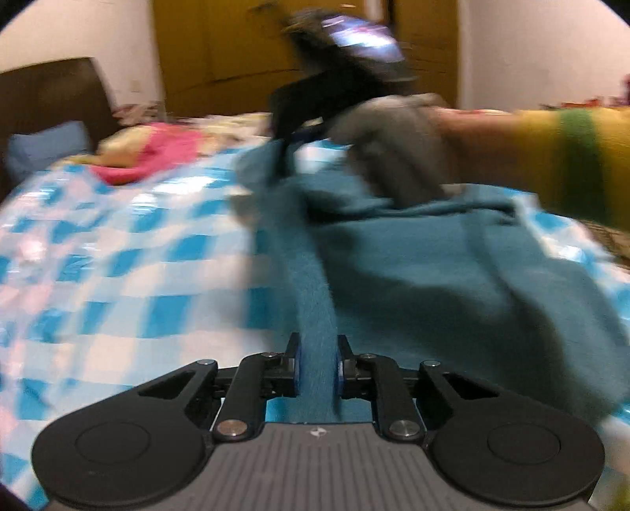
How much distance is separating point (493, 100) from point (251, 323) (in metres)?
3.062

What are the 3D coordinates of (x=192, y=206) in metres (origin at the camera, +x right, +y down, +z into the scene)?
(-0.209, -0.112, 0.448)

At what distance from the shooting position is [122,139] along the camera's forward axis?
63.1 cm

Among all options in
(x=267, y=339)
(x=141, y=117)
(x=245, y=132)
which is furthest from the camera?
(x=141, y=117)

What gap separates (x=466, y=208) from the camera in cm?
36.2

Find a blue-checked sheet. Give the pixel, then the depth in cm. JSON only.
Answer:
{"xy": [118, 256], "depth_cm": 35.6}

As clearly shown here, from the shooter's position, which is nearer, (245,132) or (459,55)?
(245,132)

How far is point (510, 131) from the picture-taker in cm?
15.4

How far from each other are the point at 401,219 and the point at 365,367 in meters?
0.282

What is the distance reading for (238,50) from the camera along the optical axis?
64.95 inches

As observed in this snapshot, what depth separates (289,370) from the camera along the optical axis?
0.333 feet

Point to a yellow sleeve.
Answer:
[571, 157]

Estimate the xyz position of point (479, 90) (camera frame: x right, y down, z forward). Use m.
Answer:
(1.652, -1.872, 2.241)

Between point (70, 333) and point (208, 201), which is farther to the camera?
point (208, 201)

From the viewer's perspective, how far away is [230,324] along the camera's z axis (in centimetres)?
24.8

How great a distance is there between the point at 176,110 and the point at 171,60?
1.455ft

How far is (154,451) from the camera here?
0.046 metres

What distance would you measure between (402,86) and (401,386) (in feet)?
0.650

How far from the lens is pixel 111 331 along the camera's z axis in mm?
242
